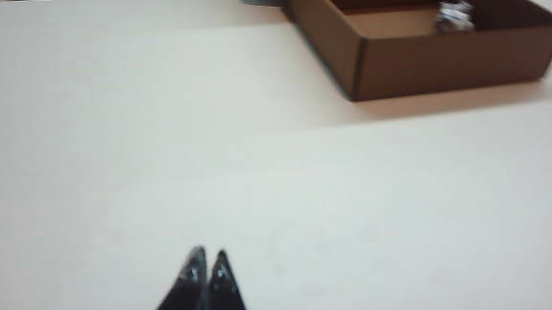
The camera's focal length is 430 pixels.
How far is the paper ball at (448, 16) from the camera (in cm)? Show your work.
Real size ≈ 3.6 cm
Endpoints: (437, 17), (471, 15)
Apparent size = sqrt((471 - 437)^2 + (17 - 15)^2) = 34 px
Distance = focal length * real size / apparent size = 430 * 3.6 / 34 = 45.5 cm
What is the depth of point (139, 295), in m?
0.236
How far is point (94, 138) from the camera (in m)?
0.338
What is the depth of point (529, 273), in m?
0.253
